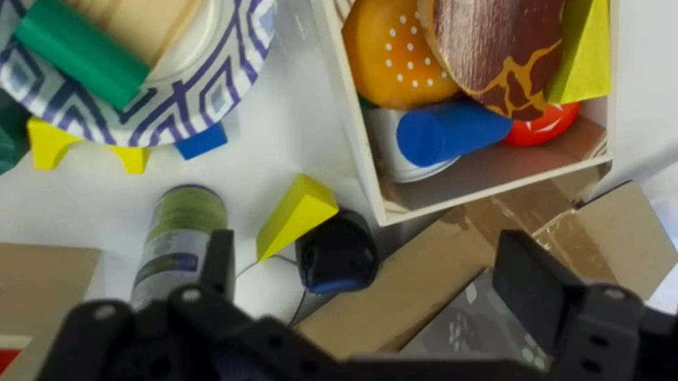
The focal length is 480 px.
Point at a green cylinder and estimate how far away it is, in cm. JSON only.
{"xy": [82, 51], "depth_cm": 24.1}
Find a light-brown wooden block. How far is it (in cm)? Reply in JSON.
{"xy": [143, 1], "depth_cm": 25.5}
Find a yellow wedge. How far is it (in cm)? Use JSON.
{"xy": [298, 215], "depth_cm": 29.2}
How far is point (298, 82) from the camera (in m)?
0.291
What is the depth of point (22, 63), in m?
0.243
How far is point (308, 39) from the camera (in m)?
0.279
